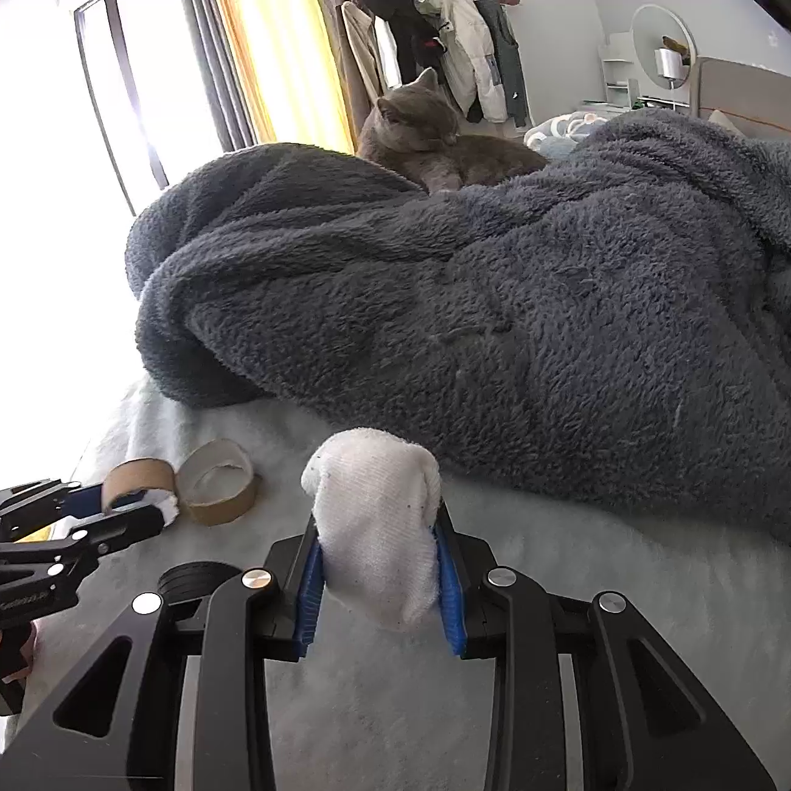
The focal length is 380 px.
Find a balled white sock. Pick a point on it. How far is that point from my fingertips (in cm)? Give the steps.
Where the fingertips would meet: pixel (381, 513), depth ≈ 12.9 cm
Balled white sock: pixel (374, 484), depth ≈ 9.8 cm
Forward = object depth − fingertip depth = 9.8 − 12.9 = -3.1 cm
Right of the fingertips ≈ -0.2 cm
Down from the fingertips ≈ -1.7 cm
Distance = √(forward² + right² + down²) = √((-3.1)² + (-0.2)² + (-1.7)²) = 3.5 cm
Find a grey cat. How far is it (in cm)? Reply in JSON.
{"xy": [411, 135], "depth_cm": 37.8}
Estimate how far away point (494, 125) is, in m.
1.435
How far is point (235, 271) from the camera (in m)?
0.175
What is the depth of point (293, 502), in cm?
19.2
